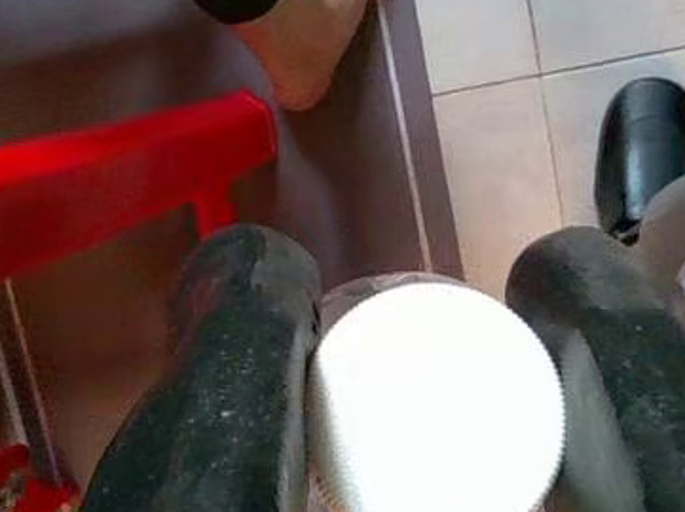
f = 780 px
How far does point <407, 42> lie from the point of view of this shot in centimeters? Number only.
63.7
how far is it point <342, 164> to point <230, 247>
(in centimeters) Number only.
58.7
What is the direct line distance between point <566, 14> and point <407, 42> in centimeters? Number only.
13.1
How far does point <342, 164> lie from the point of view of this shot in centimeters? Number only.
67.3
